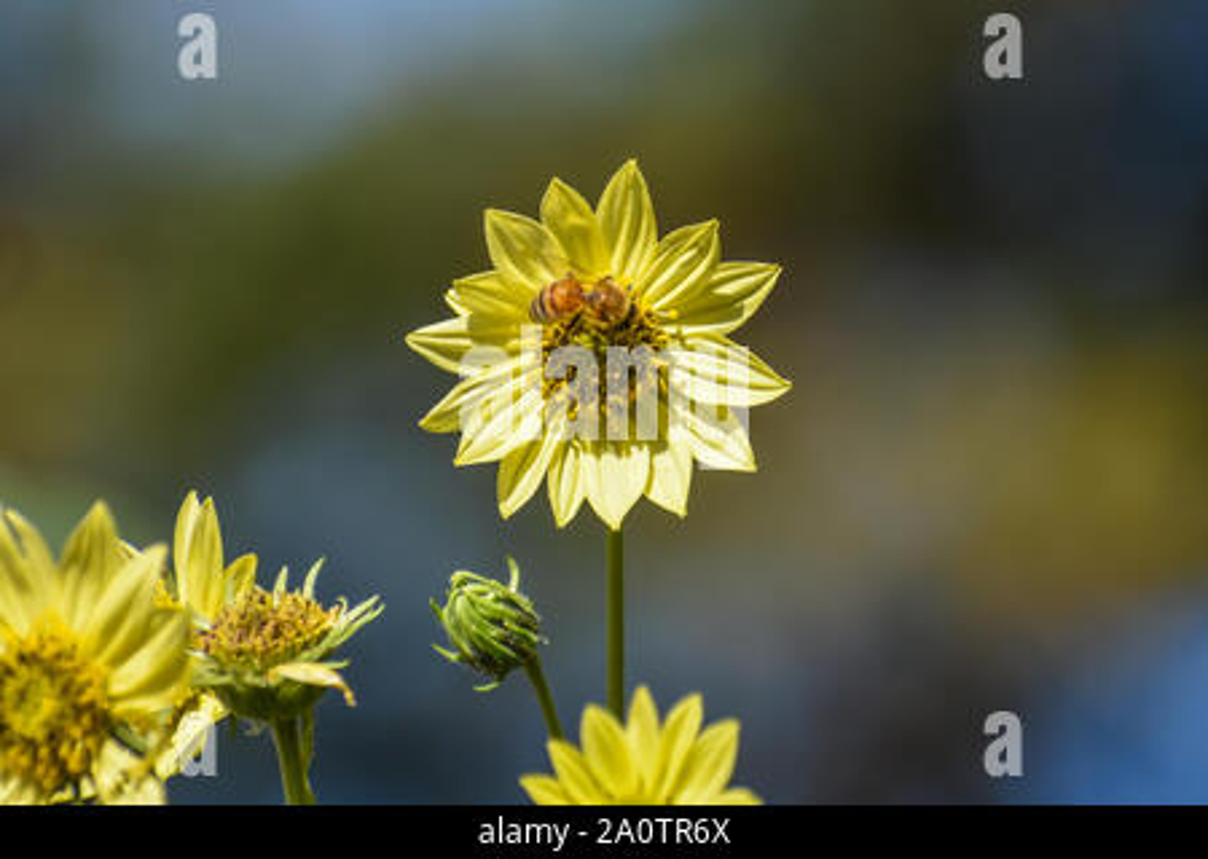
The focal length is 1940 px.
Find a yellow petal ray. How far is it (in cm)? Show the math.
Position in the image: (202, 562)
Edges: (202, 503), (202, 616)
Apparent span = 616 - 503 = 113 px
Physical span ≈ 1.4 cm
Distance = focal length · physical span / apparent span = 1940 · 1.4 / 113 = 24.0 cm
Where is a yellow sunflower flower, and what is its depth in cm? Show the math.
Position in the image: (599, 355)
Edges: (422, 420), (771, 288)
Apparent span = √((771 - 422)² + (420 - 288)²) = 373 px
Physical span ≈ 5.1 cm
Distance = focal length · physical span / apparent span = 1940 · 5.1 / 373 = 26.5 cm
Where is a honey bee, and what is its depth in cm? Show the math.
Position in the image: (581, 299)
Edges: (530, 304), (629, 299)
Apparent span = √((629 - 530)² + (304 - 299)²) = 99 px
Physical span ≈ 1.4 cm
Distance = focal length · physical span / apparent span = 1940 · 1.4 / 99 = 27.4 cm
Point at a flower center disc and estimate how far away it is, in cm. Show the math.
Position in the image: (605, 363)
Edges: (543, 393), (669, 336)
Apparent span = √((669 - 543)² + (393 - 336)²) = 138 px
Physical span ≈ 1.9 cm
Distance = focal length · physical span / apparent span = 1940 · 1.9 / 138 = 26.7 cm
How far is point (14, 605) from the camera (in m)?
0.22
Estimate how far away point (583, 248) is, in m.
0.27
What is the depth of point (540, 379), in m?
0.27
